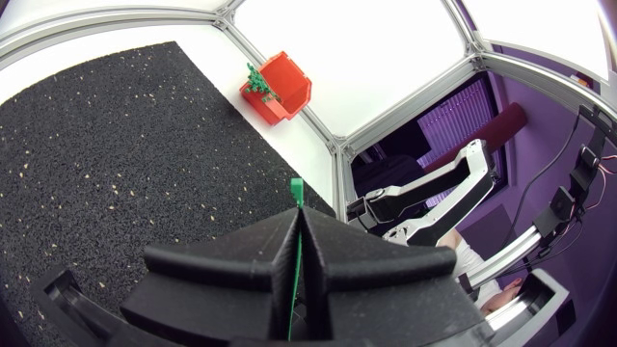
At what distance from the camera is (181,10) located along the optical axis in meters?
0.434

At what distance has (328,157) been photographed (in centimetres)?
79.8

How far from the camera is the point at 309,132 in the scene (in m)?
0.794

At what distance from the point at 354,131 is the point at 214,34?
2.127ft

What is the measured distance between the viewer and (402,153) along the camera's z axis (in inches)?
74.94

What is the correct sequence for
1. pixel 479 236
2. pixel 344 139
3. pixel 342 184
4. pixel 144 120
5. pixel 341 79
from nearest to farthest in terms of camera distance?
pixel 144 120 < pixel 342 184 < pixel 341 79 < pixel 344 139 < pixel 479 236

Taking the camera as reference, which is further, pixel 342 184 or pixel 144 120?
pixel 342 184

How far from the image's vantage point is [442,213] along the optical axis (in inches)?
9.97

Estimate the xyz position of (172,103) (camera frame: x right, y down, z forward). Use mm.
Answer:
(-205, -87, 302)

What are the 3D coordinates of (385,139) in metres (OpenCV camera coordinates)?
(0.767, -0.163, 1.855)

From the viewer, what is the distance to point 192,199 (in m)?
0.252

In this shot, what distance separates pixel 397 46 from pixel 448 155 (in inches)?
77.93

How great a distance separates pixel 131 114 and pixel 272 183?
0.913ft

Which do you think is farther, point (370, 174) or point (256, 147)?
point (370, 174)

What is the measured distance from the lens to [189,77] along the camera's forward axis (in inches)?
14.64

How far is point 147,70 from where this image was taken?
0.920 feet

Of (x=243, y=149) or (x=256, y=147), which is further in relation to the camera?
(x=256, y=147)

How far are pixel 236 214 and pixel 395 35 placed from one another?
0.775m

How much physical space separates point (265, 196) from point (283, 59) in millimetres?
462

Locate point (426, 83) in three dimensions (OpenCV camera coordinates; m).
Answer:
(0.500, -0.292, 0.723)

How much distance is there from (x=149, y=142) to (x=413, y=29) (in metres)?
0.860

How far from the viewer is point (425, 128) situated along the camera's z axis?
2475 millimetres

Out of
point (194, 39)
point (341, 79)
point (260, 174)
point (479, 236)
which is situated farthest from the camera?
point (479, 236)
